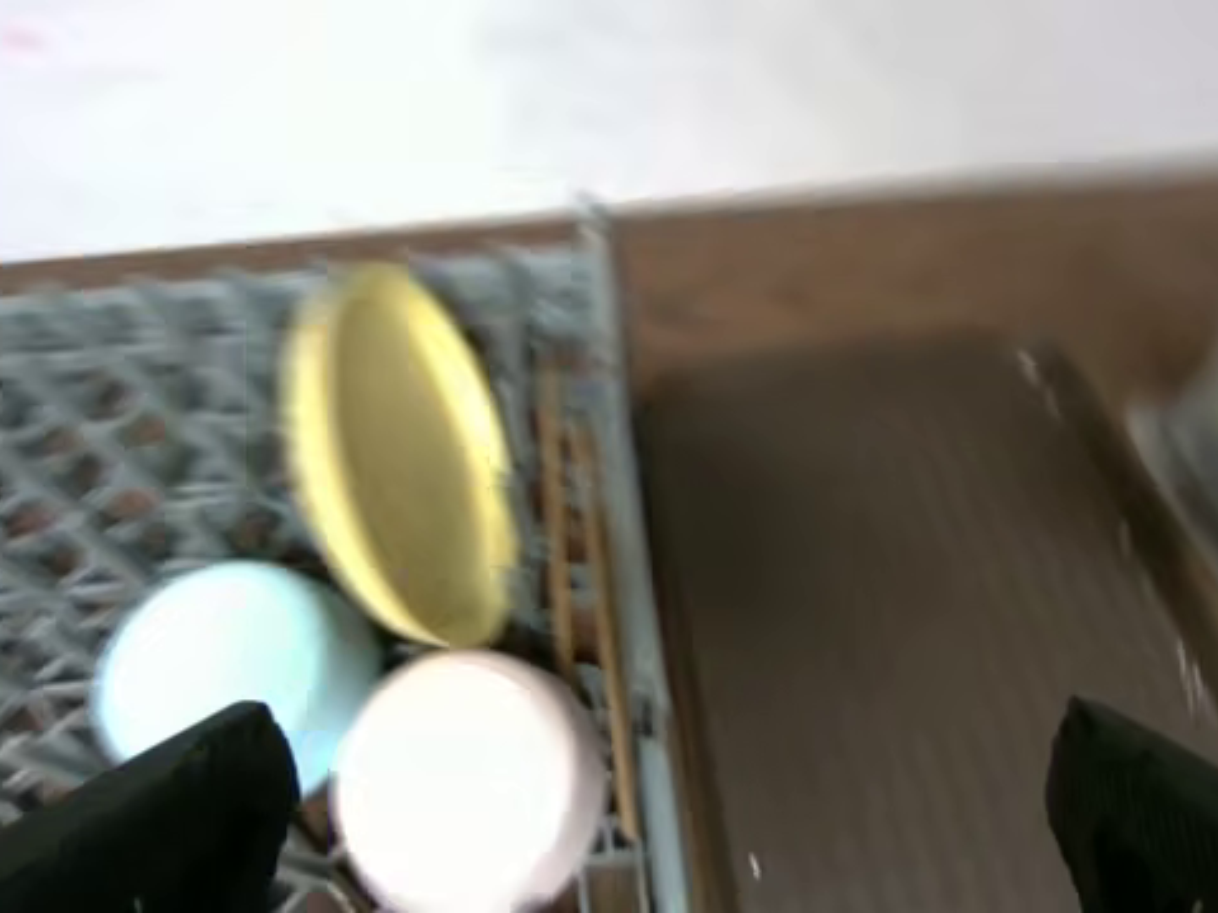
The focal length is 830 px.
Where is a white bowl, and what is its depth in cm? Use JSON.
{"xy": [470, 777], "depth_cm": 33.2}
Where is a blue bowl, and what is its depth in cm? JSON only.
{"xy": [222, 673], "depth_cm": 35.1}
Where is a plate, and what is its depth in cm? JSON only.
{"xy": [402, 457], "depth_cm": 41.0}
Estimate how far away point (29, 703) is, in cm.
42.7
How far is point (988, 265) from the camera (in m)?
0.60
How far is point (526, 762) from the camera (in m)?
0.34
